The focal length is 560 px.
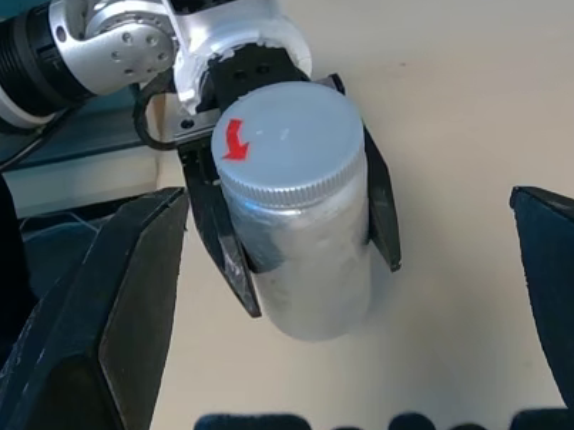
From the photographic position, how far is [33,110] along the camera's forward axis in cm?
32.8

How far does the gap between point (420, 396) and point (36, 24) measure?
0.293 metres

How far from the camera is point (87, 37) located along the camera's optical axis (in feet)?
0.994

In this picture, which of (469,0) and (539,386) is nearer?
(539,386)

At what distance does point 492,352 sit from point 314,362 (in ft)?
0.336

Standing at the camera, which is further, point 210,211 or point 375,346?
point 375,346

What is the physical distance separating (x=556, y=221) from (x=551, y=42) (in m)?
0.510

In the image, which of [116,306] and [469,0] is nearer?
[116,306]

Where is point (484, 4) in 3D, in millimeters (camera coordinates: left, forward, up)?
(-223, 608, 237)

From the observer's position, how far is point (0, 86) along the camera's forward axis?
0.311m

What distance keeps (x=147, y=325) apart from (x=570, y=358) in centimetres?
7.4

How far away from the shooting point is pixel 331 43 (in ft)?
1.949

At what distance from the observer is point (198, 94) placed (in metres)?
0.264

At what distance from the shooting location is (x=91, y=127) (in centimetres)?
145.5

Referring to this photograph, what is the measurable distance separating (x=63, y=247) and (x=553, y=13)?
1.170 meters

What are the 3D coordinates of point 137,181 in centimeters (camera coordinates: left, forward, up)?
(36.3, 136.9, 8.3)

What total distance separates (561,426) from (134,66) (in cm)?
30.6

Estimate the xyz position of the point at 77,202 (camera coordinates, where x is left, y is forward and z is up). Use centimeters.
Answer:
(50.3, 136.1, 3.1)

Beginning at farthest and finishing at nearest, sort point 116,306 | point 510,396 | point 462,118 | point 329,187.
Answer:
point 462,118 > point 510,396 > point 329,187 > point 116,306

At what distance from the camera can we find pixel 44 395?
2.95 inches

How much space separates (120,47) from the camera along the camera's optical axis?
306mm

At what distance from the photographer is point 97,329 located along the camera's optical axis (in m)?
0.082

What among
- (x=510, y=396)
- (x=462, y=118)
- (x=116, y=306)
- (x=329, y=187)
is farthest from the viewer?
(x=462, y=118)
